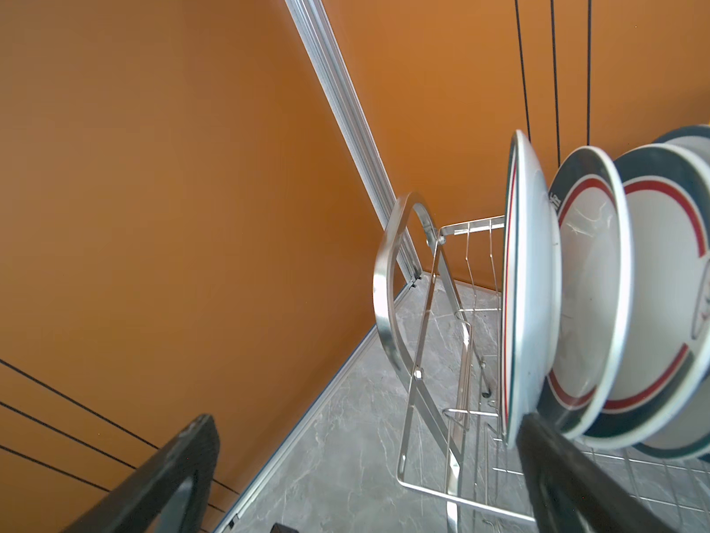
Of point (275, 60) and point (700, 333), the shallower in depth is point (700, 333).
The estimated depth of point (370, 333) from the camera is 76.5 centimeters.
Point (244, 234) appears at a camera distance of 54.1 centimeters.
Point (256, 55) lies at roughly 49.7 centimeters from the camera.
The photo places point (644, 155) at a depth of 17.0 centimeters.
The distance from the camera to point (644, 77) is 30.3 centimeters.
